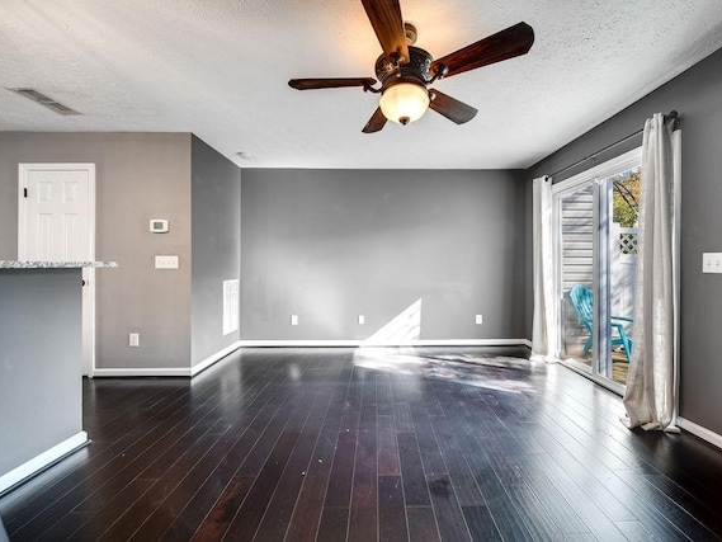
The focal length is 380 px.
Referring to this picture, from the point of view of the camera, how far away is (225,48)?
94.0 inches

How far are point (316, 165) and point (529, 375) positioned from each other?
3.63 meters

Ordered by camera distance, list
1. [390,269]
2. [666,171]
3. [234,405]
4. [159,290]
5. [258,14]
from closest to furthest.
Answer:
[258,14]
[666,171]
[234,405]
[159,290]
[390,269]

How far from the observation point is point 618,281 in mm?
3516

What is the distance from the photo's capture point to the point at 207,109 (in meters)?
3.32

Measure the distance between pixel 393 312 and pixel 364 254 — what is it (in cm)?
90

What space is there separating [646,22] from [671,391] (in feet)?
7.59

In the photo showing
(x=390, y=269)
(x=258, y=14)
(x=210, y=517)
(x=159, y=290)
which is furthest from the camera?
(x=390, y=269)

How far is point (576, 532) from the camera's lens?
156 centimetres

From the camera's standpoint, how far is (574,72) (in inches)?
101

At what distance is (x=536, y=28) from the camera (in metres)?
2.11

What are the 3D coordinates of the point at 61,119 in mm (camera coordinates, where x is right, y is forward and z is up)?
(-2743, 3642, 1387)

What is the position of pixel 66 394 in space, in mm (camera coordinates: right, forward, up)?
(-1751, 2364, -735)

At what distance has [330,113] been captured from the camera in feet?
10.9

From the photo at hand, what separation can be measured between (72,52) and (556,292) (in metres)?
4.87

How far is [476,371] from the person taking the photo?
13.1 feet

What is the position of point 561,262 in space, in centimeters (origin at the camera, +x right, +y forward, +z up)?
(239, 442, 11)

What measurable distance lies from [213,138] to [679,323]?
14.6 ft

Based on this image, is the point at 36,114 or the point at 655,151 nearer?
the point at 655,151

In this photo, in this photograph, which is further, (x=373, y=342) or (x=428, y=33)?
(x=373, y=342)

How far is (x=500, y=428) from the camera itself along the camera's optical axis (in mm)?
2580

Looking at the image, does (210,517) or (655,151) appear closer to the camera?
(210,517)

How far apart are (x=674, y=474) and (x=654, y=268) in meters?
1.33
